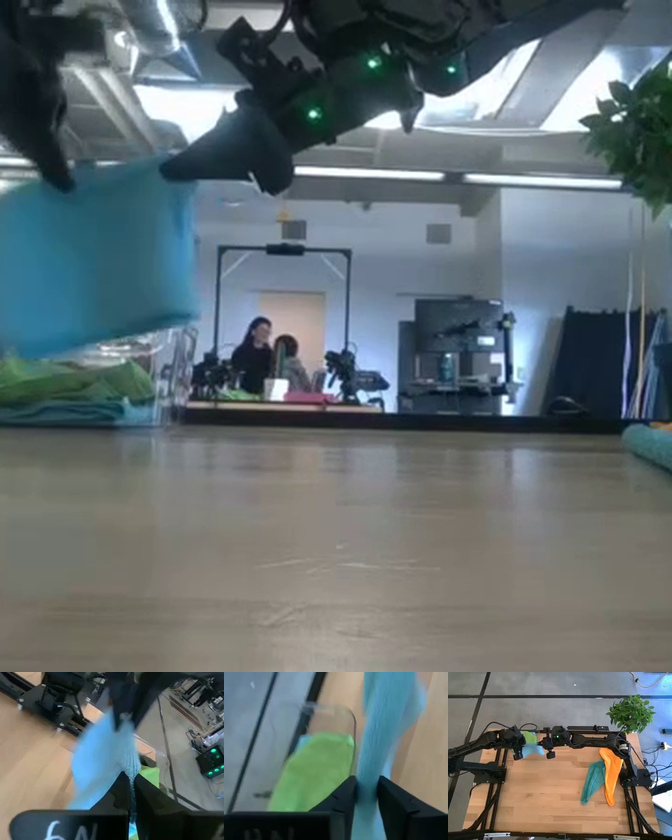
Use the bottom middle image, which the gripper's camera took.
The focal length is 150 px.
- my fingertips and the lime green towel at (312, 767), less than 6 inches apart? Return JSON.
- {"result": false}
